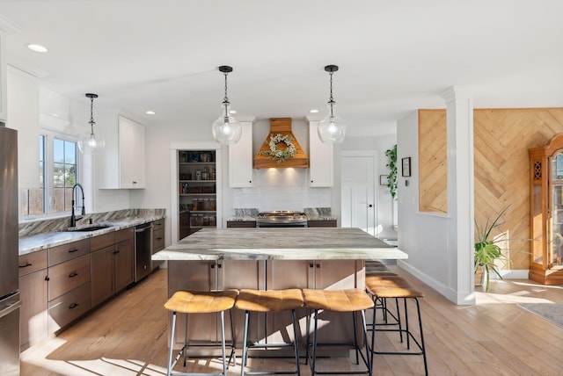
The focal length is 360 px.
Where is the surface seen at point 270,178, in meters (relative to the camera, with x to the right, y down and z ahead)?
(-0.18, -0.15, 5.97)

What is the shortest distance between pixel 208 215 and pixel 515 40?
517 cm

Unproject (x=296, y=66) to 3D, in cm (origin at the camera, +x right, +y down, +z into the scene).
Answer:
(14, -112, 327)

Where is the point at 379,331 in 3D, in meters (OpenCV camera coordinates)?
(0.92, 1.35, 3.34)

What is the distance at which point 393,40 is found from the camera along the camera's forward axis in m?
2.75

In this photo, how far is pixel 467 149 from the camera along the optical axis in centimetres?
400

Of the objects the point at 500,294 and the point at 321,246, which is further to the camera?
the point at 500,294

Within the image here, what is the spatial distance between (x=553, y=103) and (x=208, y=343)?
16.8 ft

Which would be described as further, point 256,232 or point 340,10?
point 256,232

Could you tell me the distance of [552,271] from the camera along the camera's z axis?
15.5ft

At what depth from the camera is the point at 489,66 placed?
3332 millimetres

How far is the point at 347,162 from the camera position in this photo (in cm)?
820

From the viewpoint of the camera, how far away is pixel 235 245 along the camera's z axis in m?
2.74

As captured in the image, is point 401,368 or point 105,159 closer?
point 401,368

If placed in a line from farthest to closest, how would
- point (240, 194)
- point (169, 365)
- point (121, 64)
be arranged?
1. point (240, 194)
2. point (121, 64)
3. point (169, 365)

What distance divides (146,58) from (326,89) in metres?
1.93

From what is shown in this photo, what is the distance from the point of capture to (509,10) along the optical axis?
229 cm

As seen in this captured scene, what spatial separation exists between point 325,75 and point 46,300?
323 cm

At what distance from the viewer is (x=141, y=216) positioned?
230 inches

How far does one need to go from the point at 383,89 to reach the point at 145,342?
3.52 metres

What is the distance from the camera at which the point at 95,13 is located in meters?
2.28

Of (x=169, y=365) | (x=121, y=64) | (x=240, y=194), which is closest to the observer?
(x=169, y=365)

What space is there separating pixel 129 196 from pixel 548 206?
6147 mm
